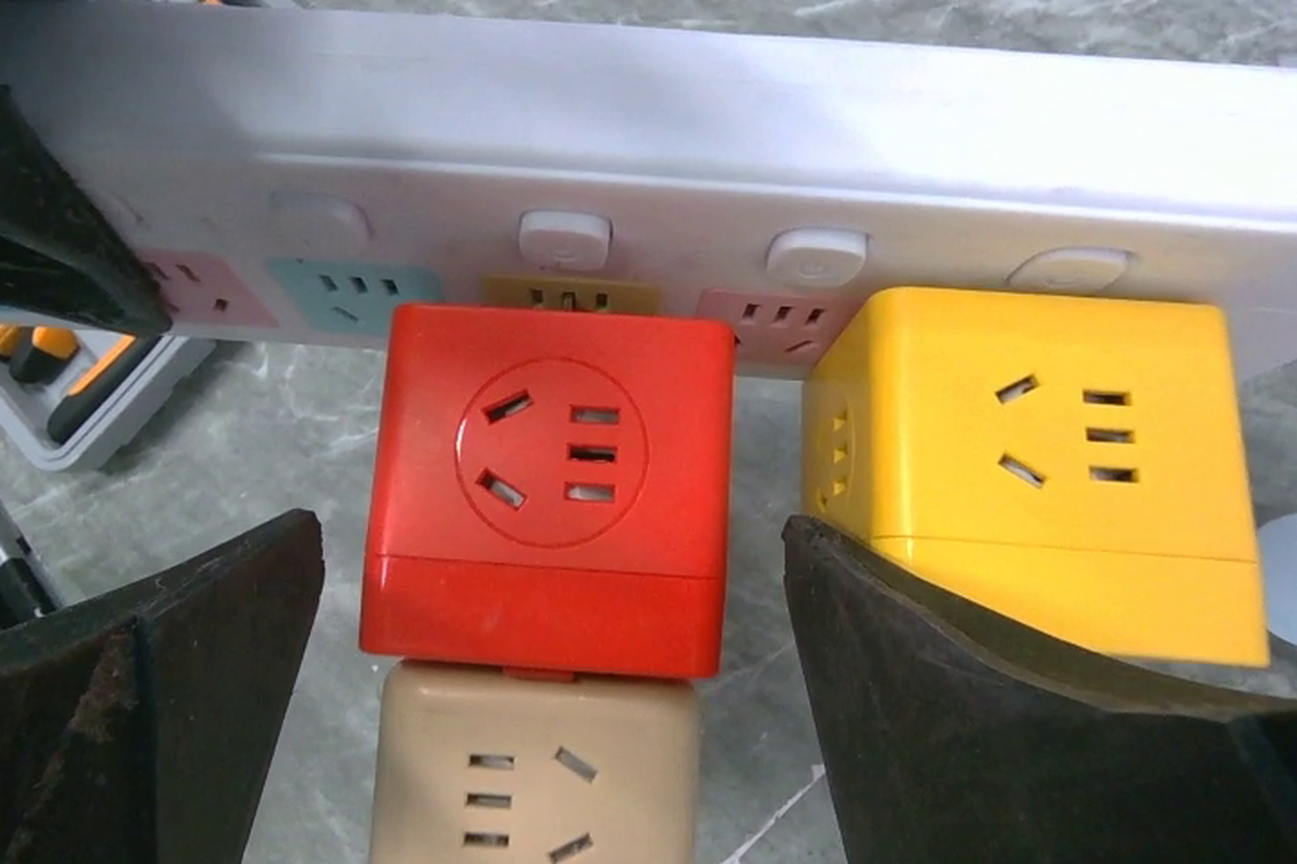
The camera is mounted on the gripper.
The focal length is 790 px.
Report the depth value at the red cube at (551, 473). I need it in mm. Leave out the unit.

127

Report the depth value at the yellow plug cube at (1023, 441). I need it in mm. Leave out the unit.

124

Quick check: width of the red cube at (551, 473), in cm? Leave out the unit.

5.7

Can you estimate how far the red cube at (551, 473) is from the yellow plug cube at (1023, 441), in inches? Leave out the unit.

3.0

